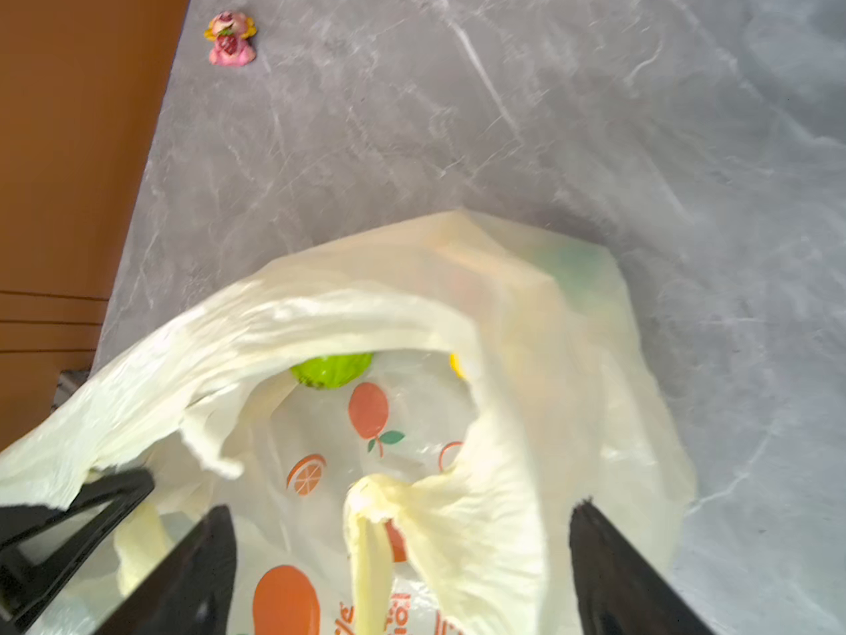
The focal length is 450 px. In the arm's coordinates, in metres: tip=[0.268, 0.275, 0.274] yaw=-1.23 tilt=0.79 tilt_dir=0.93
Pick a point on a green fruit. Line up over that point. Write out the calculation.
Green fruit: at (329, 374)
Where the gripper would land: (577, 403)
Error right in the image ~ -0.181 m
Error up in the image ~ 0.017 m
Image right, in the arm's axes = (cos(yaw), sin(yaw)) = (cos(-1.23), sin(-1.23)) = (0.334, -0.942)
Image up, in the arm's axes = (-sin(yaw), cos(yaw)) = (0.942, 0.334)
Move = error right * image right + error up * image up = -0.181 * (0.334, -0.942) + 0.017 * (0.942, 0.334) = (-0.044, 0.176) m
Target = tip + move = (0.268, 0.275) + (-0.044, 0.176) = (0.224, 0.451) m
Length of the move = sqrt((-0.044)**2 + 0.176**2) = 0.181 m
Lined up before the move (within 0.02 m)? 0.181 >= 0.02, so no
